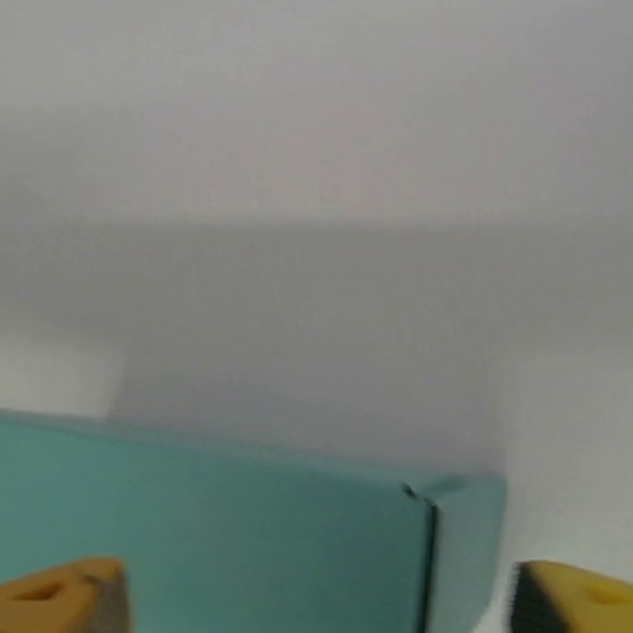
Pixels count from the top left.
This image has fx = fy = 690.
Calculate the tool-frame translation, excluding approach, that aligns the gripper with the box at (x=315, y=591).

0.1 centimeters left and 2.1 centimeters down

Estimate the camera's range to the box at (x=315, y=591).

12.3 centimeters

